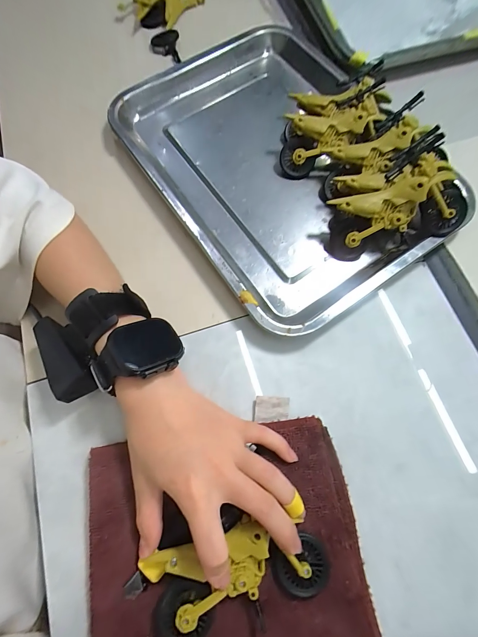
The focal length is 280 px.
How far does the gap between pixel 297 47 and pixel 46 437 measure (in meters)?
0.527

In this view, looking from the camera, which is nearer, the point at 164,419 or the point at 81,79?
the point at 164,419

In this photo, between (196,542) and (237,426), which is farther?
(237,426)

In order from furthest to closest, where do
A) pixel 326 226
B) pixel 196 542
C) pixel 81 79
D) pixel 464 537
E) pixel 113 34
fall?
pixel 81 79 > pixel 113 34 > pixel 326 226 > pixel 464 537 > pixel 196 542

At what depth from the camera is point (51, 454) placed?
9.24 inches

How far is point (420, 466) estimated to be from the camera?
0.232 m

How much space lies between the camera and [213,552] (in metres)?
0.168

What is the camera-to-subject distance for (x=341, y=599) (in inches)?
7.72

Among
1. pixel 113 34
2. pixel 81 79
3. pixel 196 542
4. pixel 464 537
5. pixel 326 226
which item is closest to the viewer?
pixel 196 542

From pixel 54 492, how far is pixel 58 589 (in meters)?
0.065

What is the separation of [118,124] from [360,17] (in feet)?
1.147

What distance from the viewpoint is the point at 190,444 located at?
19.6cm

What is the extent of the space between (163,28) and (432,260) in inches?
18.30

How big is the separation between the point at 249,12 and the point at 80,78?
1.342 feet

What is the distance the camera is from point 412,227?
11.48 inches

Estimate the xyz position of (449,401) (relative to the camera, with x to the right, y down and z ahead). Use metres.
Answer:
(0.187, 0.073, 0.248)

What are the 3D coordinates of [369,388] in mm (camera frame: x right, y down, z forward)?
(116, 62, 247)

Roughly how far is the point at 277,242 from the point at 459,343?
0.644 ft

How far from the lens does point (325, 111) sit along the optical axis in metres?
0.317

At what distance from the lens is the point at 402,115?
10.97 inches

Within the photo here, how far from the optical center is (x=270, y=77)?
0.370m

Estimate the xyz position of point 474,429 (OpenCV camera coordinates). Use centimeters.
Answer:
(20.3, 9.6, 24.2)
